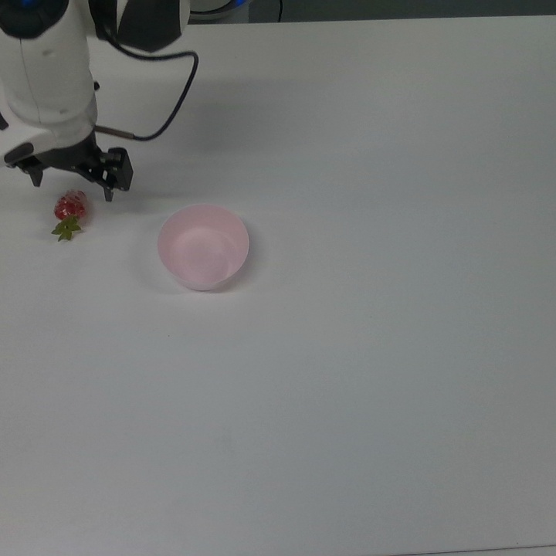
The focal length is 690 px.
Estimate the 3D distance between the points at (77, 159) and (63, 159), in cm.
1.7
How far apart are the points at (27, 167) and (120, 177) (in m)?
0.120
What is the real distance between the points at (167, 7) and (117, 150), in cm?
20.7
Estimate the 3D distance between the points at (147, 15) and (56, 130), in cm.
14.7
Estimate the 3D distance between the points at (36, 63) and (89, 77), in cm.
9.3
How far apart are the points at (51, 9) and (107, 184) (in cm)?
29.6
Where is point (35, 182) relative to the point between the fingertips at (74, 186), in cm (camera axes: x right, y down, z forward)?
-4.5, -0.2, -1.8
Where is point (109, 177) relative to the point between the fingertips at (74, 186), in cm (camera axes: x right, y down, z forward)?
5.5, -0.6, -4.2
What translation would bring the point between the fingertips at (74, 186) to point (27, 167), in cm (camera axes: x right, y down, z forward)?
-4.4, -1.6, -5.3
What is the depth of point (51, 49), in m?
0.592
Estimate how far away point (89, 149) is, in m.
0.778
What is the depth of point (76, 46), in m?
0.611
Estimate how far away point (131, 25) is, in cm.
66.0
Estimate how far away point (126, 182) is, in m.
0.847
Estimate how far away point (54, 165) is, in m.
0.775
